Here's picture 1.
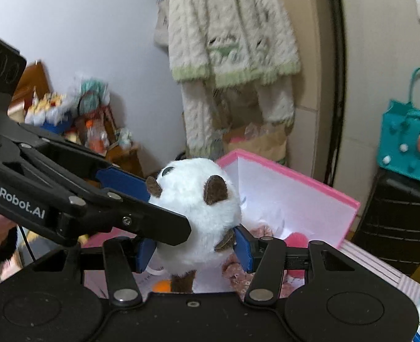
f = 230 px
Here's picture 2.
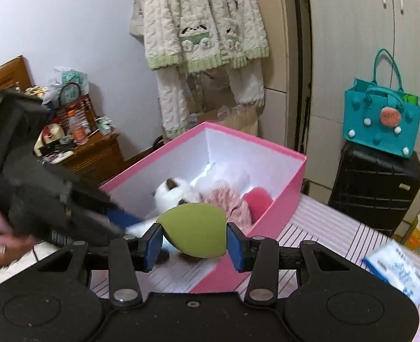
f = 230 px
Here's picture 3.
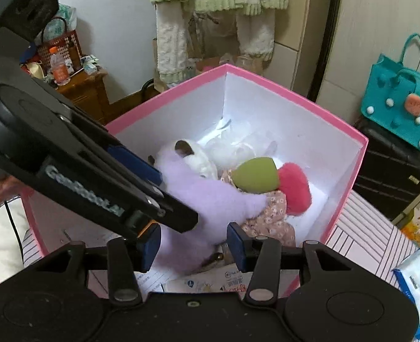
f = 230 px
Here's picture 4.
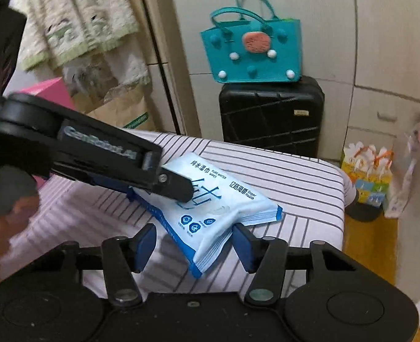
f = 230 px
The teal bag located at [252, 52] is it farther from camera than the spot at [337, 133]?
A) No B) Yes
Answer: A
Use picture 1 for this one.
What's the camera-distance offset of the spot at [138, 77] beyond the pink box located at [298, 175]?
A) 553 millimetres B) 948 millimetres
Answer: B
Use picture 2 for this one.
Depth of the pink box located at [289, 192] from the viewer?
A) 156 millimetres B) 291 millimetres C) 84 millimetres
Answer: B
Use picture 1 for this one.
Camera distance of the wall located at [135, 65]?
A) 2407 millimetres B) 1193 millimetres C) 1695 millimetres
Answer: B
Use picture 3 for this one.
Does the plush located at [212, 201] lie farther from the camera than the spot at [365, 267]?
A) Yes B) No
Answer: B
